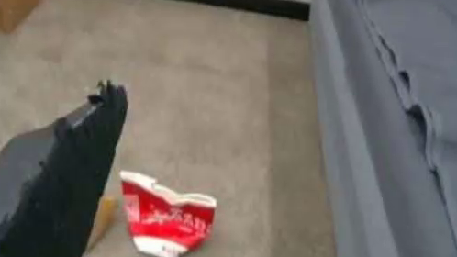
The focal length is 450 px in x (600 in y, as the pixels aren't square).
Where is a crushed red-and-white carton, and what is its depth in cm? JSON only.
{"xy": [166, 217], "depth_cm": 75.7}
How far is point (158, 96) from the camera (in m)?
1.071
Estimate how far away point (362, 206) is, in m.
0.601
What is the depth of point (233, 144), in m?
0.997
